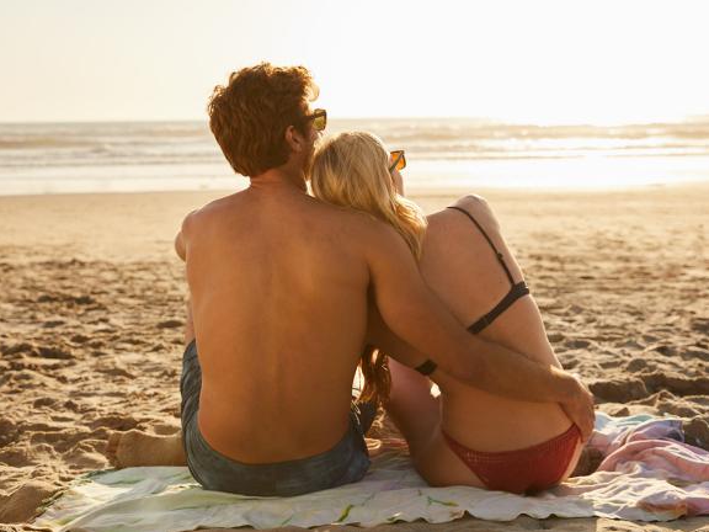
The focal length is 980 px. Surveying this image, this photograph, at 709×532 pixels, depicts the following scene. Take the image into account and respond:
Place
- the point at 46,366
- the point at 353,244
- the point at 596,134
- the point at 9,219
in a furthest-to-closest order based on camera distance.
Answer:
1. the point at 596,134
2. the point at 9,219
3. the point at 46,366
4. the point at 353,244

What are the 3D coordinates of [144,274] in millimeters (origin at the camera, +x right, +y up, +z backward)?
(-1842, -70, -8654)

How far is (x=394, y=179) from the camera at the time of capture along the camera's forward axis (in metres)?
3.20

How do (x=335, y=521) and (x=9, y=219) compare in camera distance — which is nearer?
(x=335, y=521)

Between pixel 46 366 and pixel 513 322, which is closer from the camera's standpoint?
pixel 513 322

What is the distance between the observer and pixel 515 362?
3014 millimetres

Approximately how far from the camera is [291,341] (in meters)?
2.92

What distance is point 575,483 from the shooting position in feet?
11.3

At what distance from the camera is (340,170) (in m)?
2.87

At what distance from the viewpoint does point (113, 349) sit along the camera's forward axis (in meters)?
6.15

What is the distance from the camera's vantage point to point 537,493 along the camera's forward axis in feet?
10.8

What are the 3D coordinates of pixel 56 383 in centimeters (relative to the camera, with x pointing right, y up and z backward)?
(-164, -64, -541)

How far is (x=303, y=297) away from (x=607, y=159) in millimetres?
23457

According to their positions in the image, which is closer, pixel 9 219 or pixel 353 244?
pixel 353 244

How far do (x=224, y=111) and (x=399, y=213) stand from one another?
0.60 meters

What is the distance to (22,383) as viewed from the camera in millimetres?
5411

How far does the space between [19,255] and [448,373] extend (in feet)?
25.0

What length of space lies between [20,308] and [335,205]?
5023 mm

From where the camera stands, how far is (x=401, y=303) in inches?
113

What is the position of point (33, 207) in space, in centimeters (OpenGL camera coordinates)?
(-452, 82, -1391)

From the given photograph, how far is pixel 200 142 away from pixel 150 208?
808 inches

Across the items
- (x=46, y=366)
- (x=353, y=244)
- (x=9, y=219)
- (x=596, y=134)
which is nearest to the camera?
(x=353, y=244)

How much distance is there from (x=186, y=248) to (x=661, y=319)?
14.1ft
